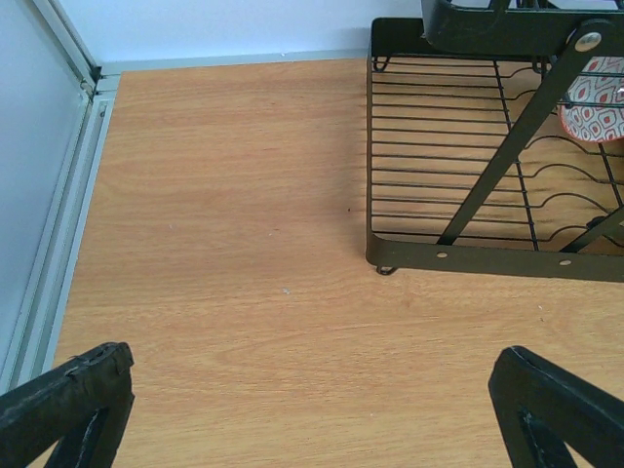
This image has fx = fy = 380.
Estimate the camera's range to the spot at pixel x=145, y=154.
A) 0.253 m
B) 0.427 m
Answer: B
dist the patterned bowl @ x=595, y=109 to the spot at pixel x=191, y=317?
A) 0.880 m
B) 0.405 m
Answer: B
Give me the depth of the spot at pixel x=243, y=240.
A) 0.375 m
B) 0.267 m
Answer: A
